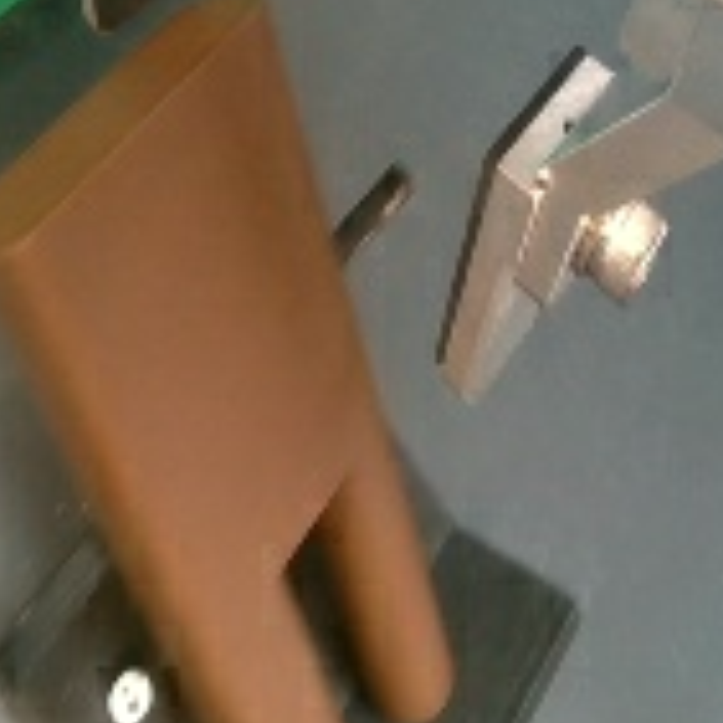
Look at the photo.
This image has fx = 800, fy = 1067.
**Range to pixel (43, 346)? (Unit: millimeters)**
The depth is 116 mm.

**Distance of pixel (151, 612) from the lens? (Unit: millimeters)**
Roughly 150 mm from the viewpoint.

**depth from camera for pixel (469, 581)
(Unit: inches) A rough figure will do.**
Somewhere near 10 in.

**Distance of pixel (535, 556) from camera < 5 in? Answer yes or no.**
no

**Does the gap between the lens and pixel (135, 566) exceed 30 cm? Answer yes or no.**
no

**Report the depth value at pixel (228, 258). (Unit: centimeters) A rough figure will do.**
Maybe 14 cm.

